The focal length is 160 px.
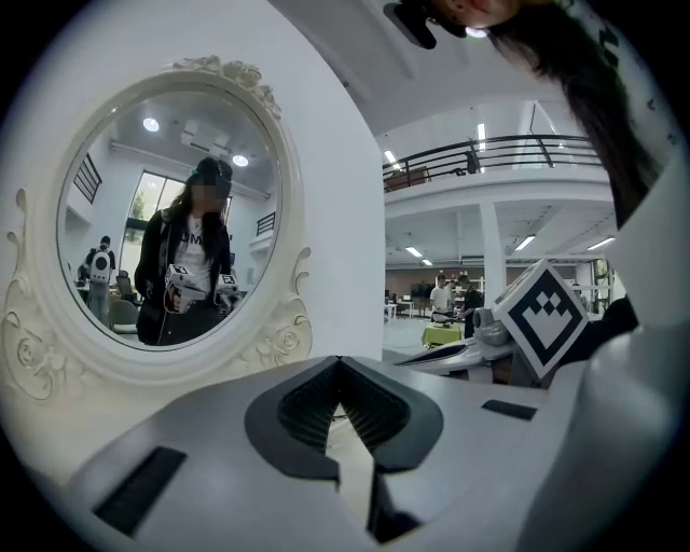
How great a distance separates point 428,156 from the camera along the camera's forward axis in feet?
8.863

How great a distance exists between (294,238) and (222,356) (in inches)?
11.18

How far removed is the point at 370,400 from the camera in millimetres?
68

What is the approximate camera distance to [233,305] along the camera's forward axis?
0.279 metres

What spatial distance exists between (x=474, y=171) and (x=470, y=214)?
2.472ft

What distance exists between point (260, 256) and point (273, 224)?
0.267 ft

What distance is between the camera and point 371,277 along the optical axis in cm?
73.7

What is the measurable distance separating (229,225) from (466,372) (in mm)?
413

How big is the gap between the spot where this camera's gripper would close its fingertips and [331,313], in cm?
38.9

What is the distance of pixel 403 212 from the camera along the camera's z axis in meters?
2.686

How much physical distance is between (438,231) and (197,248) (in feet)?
13.565

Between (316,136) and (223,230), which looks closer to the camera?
(223,230)

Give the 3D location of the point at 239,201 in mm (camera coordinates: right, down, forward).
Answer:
(-217, -155, 294)

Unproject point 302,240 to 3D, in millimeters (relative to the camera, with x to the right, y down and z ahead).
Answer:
(-97, -80, 383)

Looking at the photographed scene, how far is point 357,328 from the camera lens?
2.048 ft

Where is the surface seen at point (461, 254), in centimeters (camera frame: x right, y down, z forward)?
(398.6, -63.6, 466.9)

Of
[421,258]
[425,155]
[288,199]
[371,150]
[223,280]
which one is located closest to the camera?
[223,280]

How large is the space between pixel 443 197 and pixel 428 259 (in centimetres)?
348.5

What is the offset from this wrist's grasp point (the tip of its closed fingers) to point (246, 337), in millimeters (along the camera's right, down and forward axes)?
(-190, 69, 161)

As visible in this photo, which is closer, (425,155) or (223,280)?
(223,280)

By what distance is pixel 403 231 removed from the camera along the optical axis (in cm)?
380.9

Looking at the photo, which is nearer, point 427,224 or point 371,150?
point 371,150

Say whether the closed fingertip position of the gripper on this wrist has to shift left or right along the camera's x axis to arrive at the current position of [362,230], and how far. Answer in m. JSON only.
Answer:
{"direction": "right", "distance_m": 0.080}

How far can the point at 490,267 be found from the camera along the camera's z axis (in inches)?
68.92

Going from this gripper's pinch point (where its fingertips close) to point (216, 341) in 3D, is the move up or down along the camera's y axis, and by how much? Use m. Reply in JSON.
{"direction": "down", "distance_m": 0.064}

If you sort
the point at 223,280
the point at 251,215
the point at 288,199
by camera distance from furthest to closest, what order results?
1. the point at 288,199
2. the point at 251,215
3. the point at 223,280

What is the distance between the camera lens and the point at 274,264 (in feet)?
1.093
